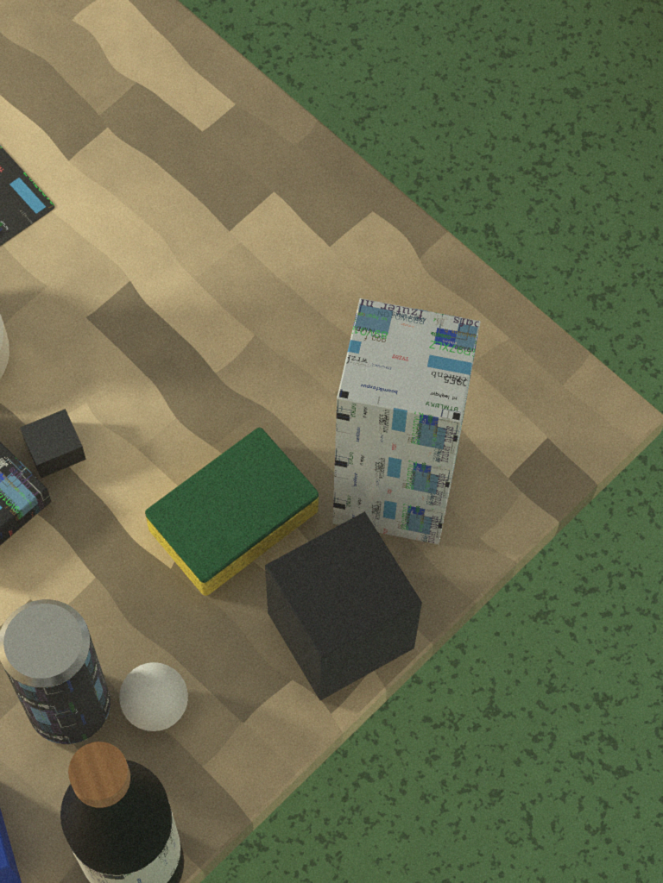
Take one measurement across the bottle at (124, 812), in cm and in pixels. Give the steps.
Actual size: about 6.0 cm
Endpoints: (60, 812), (171, 812)
Size in pixels = 171 - 60 = 111 px
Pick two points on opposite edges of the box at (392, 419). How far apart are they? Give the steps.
Actual size: about 7.2 cm
Endpoints: (337, 409), (460, 432)
Size in pixels = sqrt((460 - 337)^2 + (432 - 409)^2) = 125 px
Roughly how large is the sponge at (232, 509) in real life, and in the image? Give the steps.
Actual size: about 10.0 cm
Endpoints: (171, 556), (293, 464)
Size in pixels = sqrt((293 - 171)^2 + (556 - 464)^2) = 153 px
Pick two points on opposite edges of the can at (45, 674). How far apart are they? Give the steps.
Actual size: about 5.2 cm
Endpoints: (12, 686), (97, 658)
Size in pixels = sqrt((97 - 12)^2 + (686 - 658)^2) = 89 px
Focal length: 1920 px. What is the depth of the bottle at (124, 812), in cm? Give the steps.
Depth = focal length * actual size / size in pixels = 1920 * 6.0 / 111 = 103.8 cm
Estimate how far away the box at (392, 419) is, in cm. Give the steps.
Depth = focal length * actual size / size in pixels = 1920 * 7.2 / 125 = 110.6 cm
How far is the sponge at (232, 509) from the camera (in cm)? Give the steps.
Depth = focal length * actual size / size in pixels = 1920 * 10.0 / 153 = 125.5 cm
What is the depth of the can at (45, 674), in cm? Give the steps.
Depth = focal length * actual size / size in pixels = 1920 * 5.2 / 89 = 112.2 cm
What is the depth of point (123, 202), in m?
1.372
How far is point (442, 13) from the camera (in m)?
2.499
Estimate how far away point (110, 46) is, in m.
1.426
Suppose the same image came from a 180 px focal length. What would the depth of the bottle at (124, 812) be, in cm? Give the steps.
Depth = focal length * actual size / size in pixels = 180 * 6.0 / 111 = 9.7 cm
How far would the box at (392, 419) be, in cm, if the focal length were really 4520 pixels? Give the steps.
Depth = focal length * actual size / size in pixels = 4520 * 7.2 / 125 = 260.4 cm
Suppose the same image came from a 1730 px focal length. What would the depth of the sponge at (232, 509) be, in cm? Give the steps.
Depth = focal length * actual size / size in pixels = 1730 * 10.0 / 153 = 113.1 cm
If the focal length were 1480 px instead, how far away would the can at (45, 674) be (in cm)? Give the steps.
Depth = focal length * actual size / size in pixels = 1480 * 5.2 / 89 = 86.5 cm
